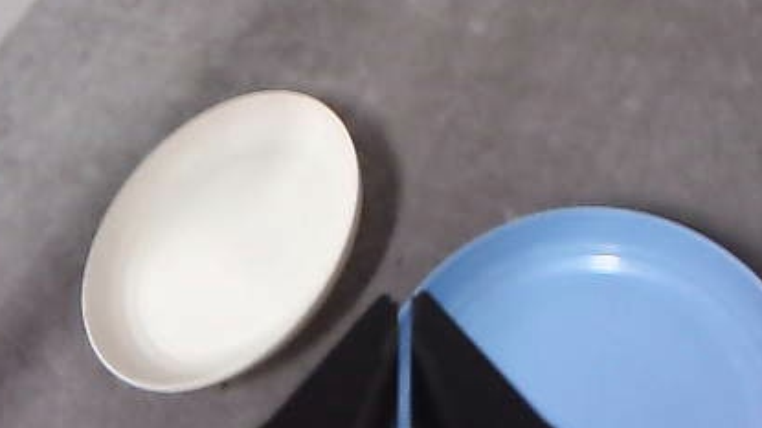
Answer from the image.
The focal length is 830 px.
**Question:** Measure the width of the white plate at (221, 245) from the image.
**Answer:** 19.7 centimeters

**Question:** Which is closer: the white plate at (221, 245), the blue plate at (639, 337)?
**Answer:** the blue plate

**Question:** I need the actual distance from the blue plate at (639, 337) to the white plate at (221, 245), not the on-screen one.
**Answer:** 27.1 centimeters

